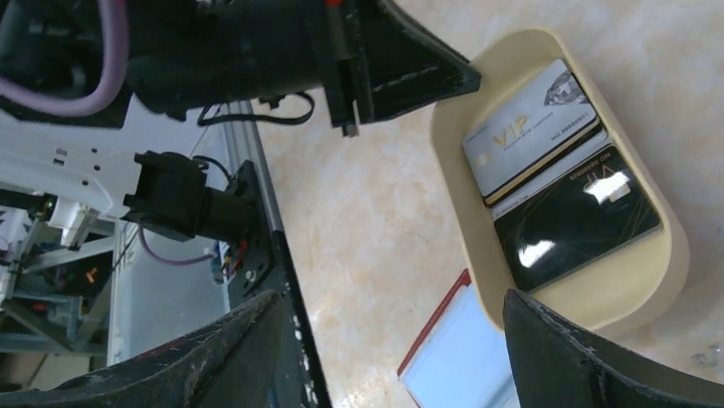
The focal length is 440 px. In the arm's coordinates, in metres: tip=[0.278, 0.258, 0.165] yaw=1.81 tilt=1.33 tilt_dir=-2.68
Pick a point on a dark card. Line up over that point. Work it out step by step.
Dark card: at (591, 210)
Where the gripper would land: (567, 343)
Gap right in the image ~ 0.033 m
Gap up in the image ~ 0.068 m
Image right, in the arm's axes = (cos(yaw), sin(yaw)) = (cos(1.81), sin(1.81)) = (-0.237, 0.972)
Image up, in the arm's axes = (-sin(yaw), cos(yaw)) = (-0.972, -0.237)
Move = gap right * image right + gap up * image up = 0.033 * (-0.237, 0.972) + 0.068 * (-0.972, -0.237) = (-0.074, 0.016) m
Goal = tip + move = (0.278, 0.258) + (-0.074, 0.016) = (0.204, 0.274) m
Distance to move = sqrt((-0.074)**2 + 0.016**2) = 0.076 m
Lined up to begin with (within 0.02 m)? 0.076 >= 0.02, so no
